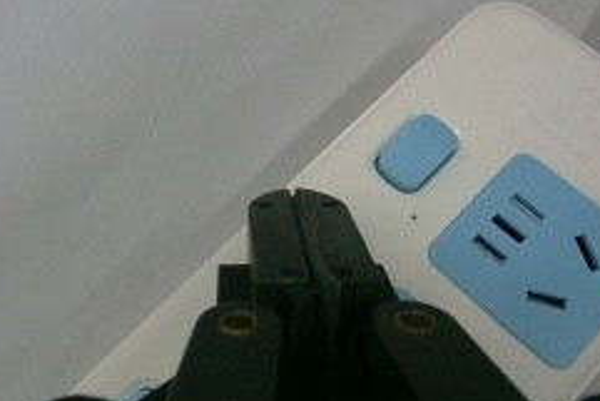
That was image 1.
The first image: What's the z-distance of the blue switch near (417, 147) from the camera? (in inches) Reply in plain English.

The distance between the lens and the blue switch near (417, 147) is 4.8in.

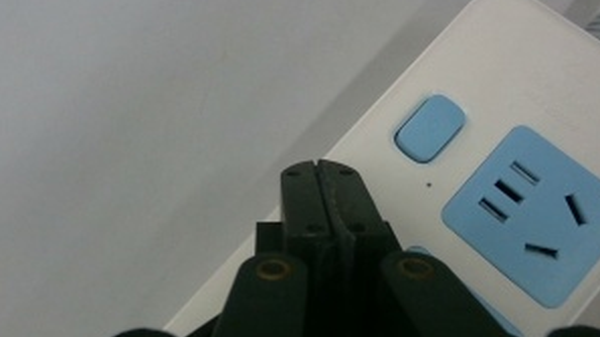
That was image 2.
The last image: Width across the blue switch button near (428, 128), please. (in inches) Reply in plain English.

Edge to edge, the blue switch button near (428, 128) spans 0.5in.

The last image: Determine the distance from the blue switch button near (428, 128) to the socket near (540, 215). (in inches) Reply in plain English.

The distance of the blue switch button near (428, 128) from the socket near (540, 215) is about 1.4in.

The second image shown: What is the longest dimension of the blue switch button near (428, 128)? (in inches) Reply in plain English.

In the real world, the longest dimension of the blue switch button near (428, 128) is about 0.7in.

